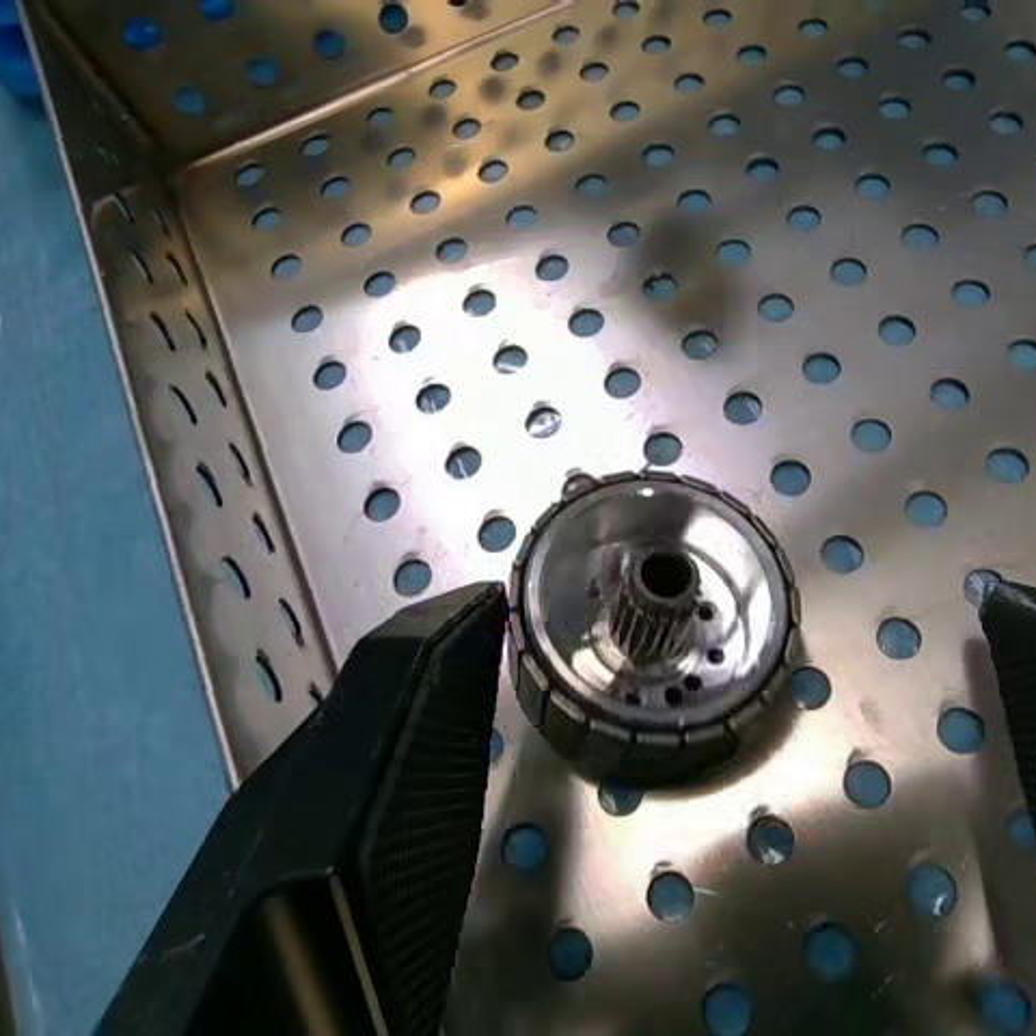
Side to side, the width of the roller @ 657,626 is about 35mm.
